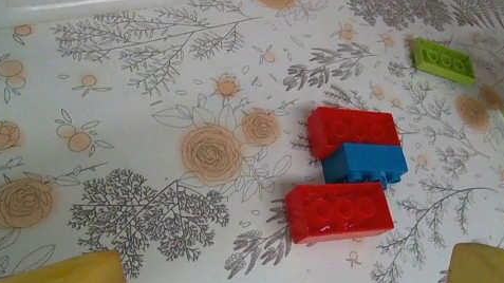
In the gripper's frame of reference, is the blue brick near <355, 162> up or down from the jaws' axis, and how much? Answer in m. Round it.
down 0.07 m
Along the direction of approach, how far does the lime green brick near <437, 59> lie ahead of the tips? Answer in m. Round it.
roughly 0.31 m
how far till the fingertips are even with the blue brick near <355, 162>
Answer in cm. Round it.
roughly 16 cm
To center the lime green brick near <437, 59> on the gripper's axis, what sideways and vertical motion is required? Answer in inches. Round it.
right 6 in and down 2 in
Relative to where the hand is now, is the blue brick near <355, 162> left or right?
right
